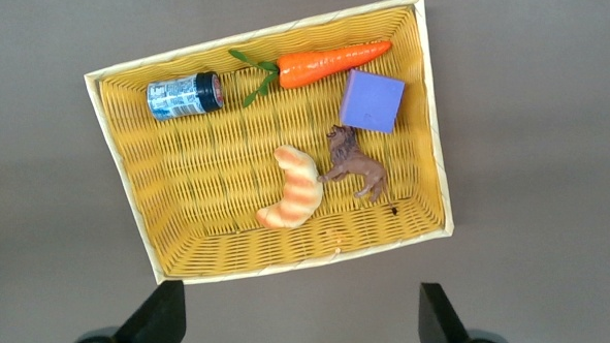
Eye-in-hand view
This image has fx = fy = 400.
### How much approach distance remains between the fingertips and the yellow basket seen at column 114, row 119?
32.0 cm

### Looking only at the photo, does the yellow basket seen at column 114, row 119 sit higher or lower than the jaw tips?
higher

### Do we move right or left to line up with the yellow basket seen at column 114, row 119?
left

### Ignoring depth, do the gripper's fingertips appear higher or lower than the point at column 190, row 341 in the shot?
higher

